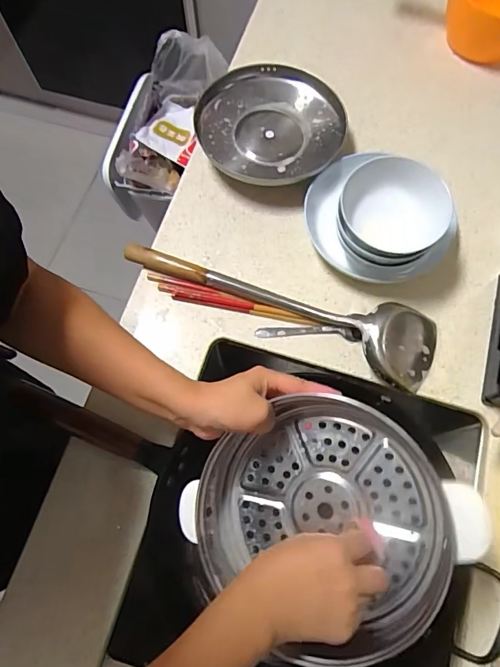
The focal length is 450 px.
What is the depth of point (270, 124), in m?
0.625
